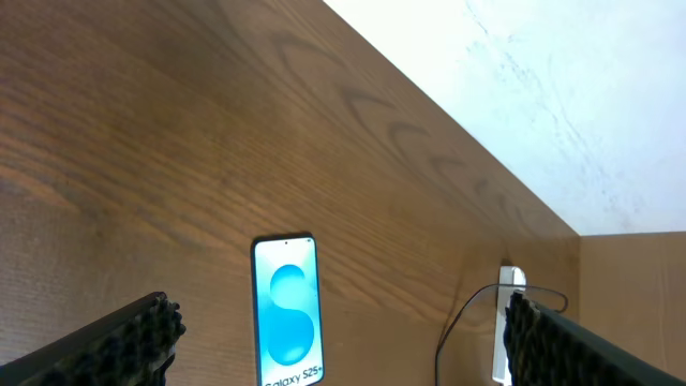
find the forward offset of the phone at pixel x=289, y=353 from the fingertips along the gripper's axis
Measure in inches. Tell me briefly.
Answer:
Looks like 6.9 in.
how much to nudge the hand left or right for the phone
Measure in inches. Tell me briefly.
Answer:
2.2 in to the left.
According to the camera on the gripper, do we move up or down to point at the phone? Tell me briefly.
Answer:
Down, in the camera frame.
